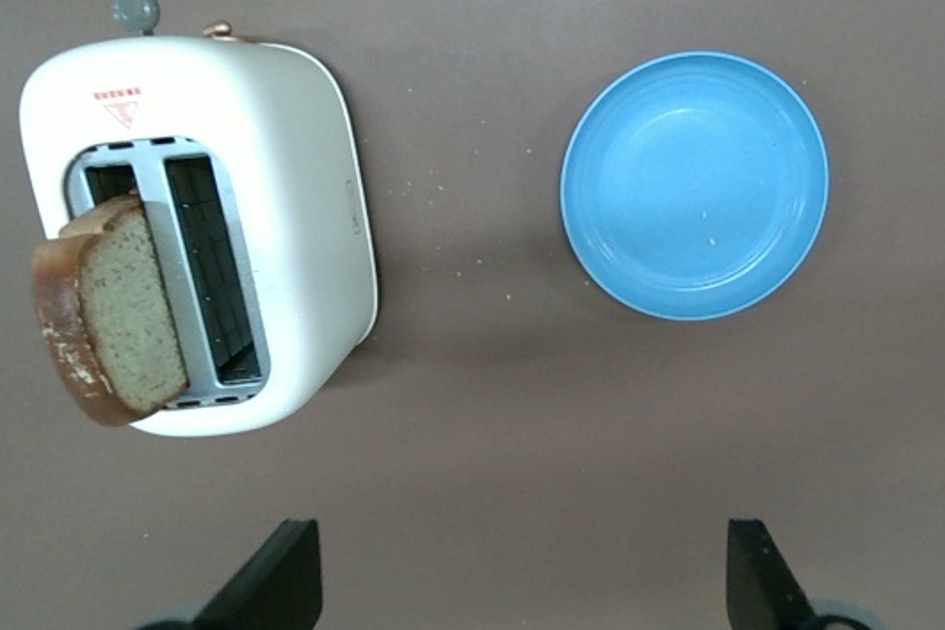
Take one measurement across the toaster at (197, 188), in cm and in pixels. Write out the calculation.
True size ≈ 21.6 cm
Edge pixels: (167, 36), (245, 429)
Apparent size = √((245 − 167)² + (429 − 36)²) = 401 px
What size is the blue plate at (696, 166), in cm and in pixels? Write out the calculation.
True size ≈ 19.9 cm
Edge pixels: (694, 52), (694, 319)
Apparent size = 319 − 52 = 267 px
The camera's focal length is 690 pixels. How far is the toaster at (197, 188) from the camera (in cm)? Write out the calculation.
Distance from the camera = focal length × true size / apparent size = 690 × 21.6 / 401 = 37.2 cm
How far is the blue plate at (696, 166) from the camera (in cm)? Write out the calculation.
Distance from the camera = focal length × true size / apparent size = 690 × 19.9 / 267 = 51.4 cm
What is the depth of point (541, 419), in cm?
57.7
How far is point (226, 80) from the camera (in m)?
0.353
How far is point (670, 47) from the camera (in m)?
0.505
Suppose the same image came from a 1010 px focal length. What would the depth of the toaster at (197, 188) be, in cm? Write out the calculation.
Distance from the camera = focal length × true size / apparent size = 1010 × 21.6 / 401 = 54.4 cm
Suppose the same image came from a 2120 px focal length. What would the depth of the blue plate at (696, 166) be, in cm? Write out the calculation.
Distance from the camera = focal length × true size / apparent size = 2120 × 19.9 / 267 = 158.0 cm
